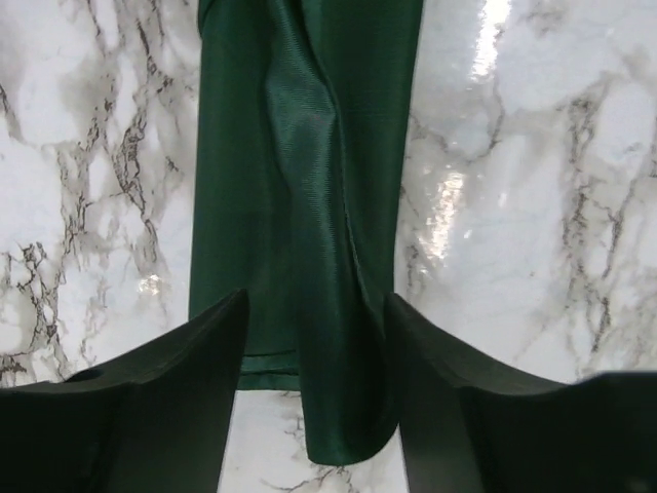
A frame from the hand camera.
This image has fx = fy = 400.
Q: From where the camera is, is the spot at (520, 298) the more distant one compared to the spot at (605, 96)?
A: yes
Q: Need the closer of the spot at (178, 355) and the spot at (264, 105) to the camera.
A: the spot at (178, 355)
Q: Camera distance of the spot at (307, 204)?
A: approx. 0.143 m
Q: If you measured straight from the spot at (313, 325) to the spot at (178, 355) with a ruler, what would you get?
A: approx. 0.059 m
Q: What is the distance between the camera and the spot at (334, 97)?
A: approx. 0.147 m
Q: Could you work out the distance between the spot at (264, 105) and the spot at (307, 204)?
A: approx. 0.046 m
Q: Does the spot at (313, 325) fall at a range of less than 0.3 m from the camera?
A: yes
